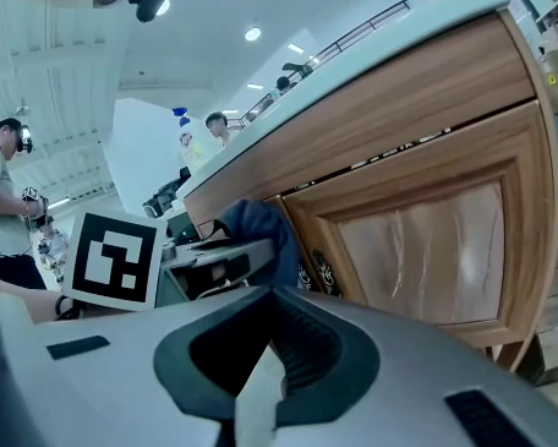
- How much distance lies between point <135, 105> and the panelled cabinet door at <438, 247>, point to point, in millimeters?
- 4930 millimeters or so.
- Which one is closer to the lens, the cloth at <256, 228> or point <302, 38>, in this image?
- The cloth at <256, 228> sits closer.
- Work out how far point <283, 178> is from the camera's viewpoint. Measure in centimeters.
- Estimated at 21.9 centimeters.
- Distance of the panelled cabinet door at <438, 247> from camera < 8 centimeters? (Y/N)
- N
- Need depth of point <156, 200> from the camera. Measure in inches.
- 98.6 inches, roughly.
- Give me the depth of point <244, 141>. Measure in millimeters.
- It's about 225 millimeters away.
